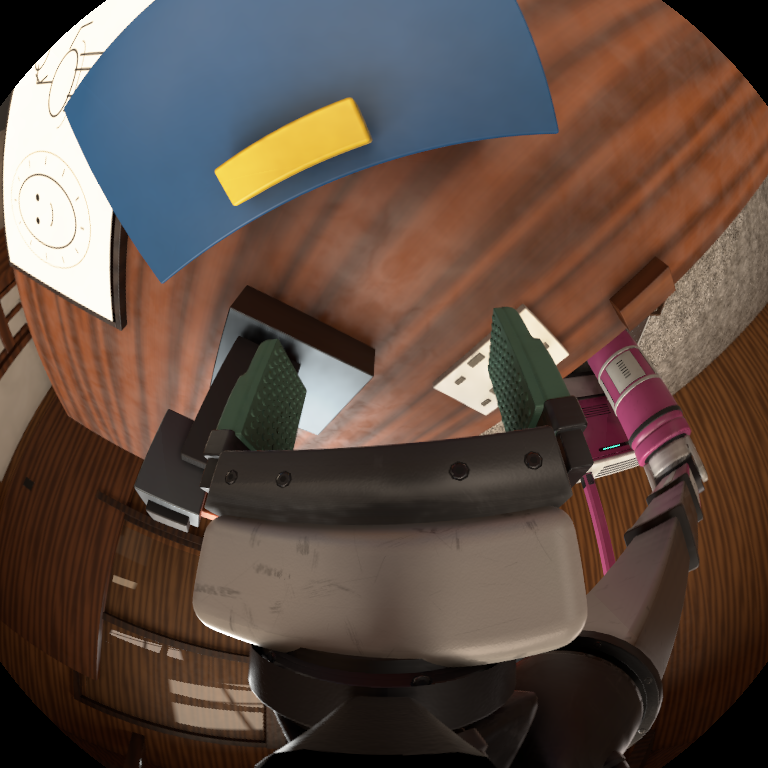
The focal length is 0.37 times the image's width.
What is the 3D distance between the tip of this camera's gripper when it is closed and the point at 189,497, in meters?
0.19

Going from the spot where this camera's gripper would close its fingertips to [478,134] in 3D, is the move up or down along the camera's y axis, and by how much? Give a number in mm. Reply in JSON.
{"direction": "up", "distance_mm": 103}

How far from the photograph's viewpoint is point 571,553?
0.04m

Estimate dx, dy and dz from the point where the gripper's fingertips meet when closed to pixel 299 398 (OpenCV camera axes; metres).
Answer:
(-0.044, 0.021, 0.008)

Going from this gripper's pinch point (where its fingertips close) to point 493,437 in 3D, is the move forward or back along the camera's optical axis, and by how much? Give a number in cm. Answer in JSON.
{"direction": "back", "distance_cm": 6.6}

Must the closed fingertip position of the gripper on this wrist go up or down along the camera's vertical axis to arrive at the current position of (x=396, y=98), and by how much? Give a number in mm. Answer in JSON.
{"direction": "up", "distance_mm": 114}

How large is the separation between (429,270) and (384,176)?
110mm

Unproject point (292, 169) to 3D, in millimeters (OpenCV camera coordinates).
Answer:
(-39, -91, 94)

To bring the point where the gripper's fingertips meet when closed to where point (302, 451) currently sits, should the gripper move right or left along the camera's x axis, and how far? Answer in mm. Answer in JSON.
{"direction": "left", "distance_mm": 23}

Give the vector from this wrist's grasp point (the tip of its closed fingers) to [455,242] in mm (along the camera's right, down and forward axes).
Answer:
(70, -128, 127)

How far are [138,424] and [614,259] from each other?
0.99 m

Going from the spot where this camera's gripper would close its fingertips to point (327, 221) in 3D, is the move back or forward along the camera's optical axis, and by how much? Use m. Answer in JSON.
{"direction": "forward", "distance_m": 0.113}

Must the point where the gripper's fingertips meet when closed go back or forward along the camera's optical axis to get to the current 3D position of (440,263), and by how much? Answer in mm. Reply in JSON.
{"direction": "forward", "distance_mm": 146}

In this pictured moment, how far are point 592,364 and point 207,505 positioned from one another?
1206 mm

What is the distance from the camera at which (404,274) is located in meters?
0.29

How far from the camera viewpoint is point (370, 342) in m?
0.36

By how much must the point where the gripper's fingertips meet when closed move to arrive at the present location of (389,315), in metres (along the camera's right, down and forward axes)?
(0.005, -0.066, 0.196)

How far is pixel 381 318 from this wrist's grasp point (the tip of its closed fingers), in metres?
0.21

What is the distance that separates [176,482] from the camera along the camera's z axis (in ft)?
0.58

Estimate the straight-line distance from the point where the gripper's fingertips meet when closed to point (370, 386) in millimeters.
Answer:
288
